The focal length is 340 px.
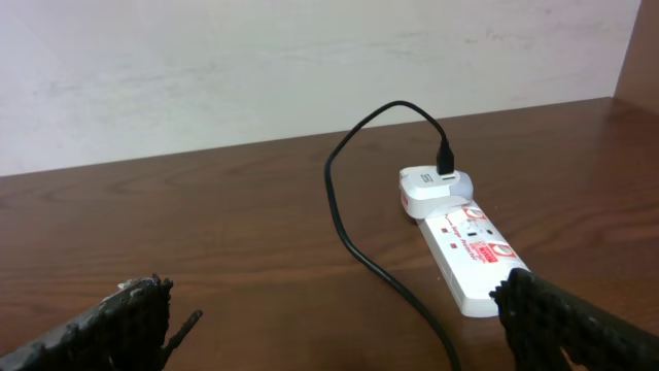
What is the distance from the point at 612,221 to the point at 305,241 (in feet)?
1.06

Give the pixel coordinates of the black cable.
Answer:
[336,221]

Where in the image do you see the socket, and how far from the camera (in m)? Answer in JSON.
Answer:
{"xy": [465, 250], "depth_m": 0.299}

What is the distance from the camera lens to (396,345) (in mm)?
256

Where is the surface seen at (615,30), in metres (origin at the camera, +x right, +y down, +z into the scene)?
(0.492, -0.261, 0.564)

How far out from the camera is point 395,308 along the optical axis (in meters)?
0.28

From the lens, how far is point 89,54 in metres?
0.53

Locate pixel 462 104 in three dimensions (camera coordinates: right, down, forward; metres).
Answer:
(0.253, -0.147, 0.618)

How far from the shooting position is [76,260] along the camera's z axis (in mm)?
393

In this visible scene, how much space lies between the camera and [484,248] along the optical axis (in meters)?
0.30

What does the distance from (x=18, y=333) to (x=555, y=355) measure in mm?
428

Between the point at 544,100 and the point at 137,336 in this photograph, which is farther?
the point at 544,100

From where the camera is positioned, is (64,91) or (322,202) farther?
(64,91)

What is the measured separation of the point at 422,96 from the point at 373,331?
1.499ft

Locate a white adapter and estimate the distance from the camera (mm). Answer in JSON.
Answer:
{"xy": [432, 191], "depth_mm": 333}

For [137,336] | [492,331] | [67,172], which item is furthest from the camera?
[67,172]

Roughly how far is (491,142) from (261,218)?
0.37 m

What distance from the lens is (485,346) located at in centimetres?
24.6

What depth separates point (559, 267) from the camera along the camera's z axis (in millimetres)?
301

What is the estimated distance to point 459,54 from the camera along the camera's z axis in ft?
1.87
